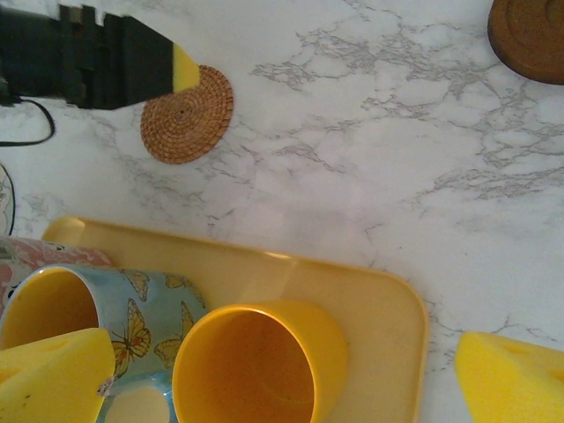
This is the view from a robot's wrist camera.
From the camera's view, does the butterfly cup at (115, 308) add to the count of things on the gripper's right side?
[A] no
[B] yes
A
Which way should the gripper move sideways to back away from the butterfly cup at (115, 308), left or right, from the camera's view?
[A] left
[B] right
B
